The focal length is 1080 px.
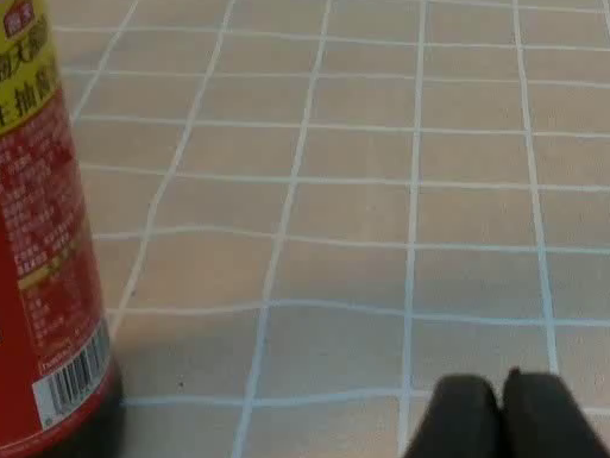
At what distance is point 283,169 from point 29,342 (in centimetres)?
18.1

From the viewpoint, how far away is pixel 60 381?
0.981 ft

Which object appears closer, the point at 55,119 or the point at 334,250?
the point at 55,119

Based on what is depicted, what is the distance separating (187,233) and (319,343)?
0.08m

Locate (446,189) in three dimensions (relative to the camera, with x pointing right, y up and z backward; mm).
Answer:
(56, 16, -430)

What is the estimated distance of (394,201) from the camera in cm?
42.6

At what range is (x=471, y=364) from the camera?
1.150ft

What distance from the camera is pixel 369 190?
0.43 m

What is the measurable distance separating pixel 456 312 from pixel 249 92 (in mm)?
177

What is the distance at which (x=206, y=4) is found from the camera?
579 mm

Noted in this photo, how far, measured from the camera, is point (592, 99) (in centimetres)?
48.1

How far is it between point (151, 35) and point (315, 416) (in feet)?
0.91

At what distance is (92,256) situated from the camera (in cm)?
30.5

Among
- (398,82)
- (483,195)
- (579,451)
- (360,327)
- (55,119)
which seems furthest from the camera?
(398,82)

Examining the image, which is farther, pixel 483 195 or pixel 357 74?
pixel 357 74

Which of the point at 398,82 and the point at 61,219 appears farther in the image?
the point at 398,82

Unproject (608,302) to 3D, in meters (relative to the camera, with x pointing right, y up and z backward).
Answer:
(0.106, -0.026, -0.369)

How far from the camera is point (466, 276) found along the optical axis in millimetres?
386

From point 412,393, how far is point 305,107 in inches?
7.25

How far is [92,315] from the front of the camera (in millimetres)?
305

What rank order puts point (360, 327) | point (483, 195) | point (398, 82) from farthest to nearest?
point (398, 82) > point (483, 195) > point (360, 327)

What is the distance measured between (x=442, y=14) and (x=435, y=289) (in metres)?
0.22

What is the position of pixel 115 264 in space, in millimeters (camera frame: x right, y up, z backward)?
(-67, -13, -405)
